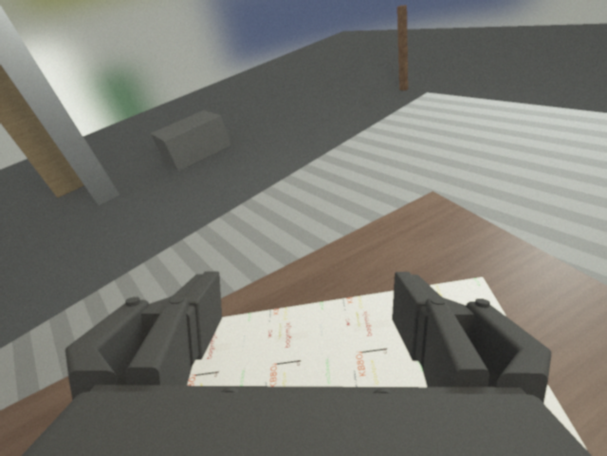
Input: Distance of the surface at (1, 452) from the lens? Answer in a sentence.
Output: That's 24.8 cm.
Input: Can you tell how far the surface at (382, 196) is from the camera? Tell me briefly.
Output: Estimated at 40.3 cm.
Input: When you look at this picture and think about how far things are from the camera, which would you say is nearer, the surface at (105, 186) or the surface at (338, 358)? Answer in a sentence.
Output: It looks like the surface at (338, 358) is nearer.
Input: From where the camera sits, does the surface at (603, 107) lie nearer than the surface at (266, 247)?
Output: no
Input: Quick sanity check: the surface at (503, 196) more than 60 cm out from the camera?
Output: no
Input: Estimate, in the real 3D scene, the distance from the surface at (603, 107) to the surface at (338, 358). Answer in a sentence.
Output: That's roughly 266.5 cm.
